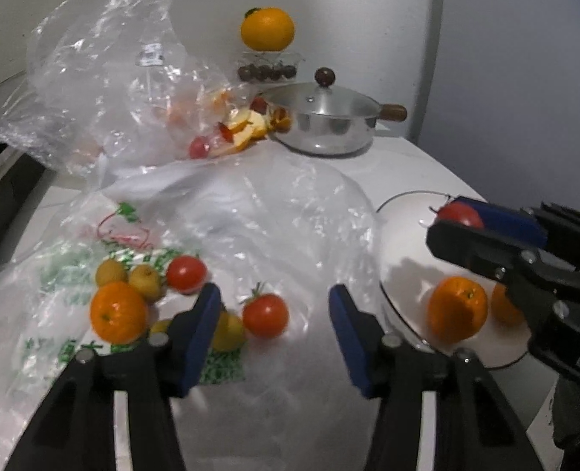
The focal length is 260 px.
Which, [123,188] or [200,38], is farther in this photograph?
[200,38]

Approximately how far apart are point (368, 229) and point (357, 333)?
0.09 metres

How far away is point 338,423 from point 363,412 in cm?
1.6

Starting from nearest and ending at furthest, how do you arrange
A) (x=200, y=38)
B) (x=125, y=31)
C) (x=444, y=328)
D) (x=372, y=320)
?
(x=372, y=320) → (x=444, y=328) → (x=125, y=31) → (x=200, y=38)

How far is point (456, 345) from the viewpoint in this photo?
0.462 feet

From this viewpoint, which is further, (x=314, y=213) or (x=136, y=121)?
(x=136, y=121)

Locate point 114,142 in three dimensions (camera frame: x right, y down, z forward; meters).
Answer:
(-0.177, -0.094, 0.209)

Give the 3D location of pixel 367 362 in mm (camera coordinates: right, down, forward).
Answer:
(24, 39, 71)

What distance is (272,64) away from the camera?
0.40 m

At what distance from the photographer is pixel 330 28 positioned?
1.553ft

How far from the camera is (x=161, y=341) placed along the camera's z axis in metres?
0.07

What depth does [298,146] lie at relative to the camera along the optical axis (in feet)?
1.06

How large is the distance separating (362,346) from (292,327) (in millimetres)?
85

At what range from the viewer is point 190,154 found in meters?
0.27

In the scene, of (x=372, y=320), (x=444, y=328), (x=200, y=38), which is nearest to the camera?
(x=372, y=320)

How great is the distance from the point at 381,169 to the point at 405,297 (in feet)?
0.66

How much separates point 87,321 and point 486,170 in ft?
2.18

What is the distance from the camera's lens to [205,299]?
0.10 meters

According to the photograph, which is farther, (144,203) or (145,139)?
(145,139)

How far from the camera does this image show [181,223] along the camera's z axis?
18.5 centimetres

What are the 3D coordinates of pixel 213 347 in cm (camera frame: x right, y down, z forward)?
(-4.3, 6.6, 13.7)

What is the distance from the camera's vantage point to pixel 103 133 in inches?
8.03

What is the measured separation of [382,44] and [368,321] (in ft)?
2.46
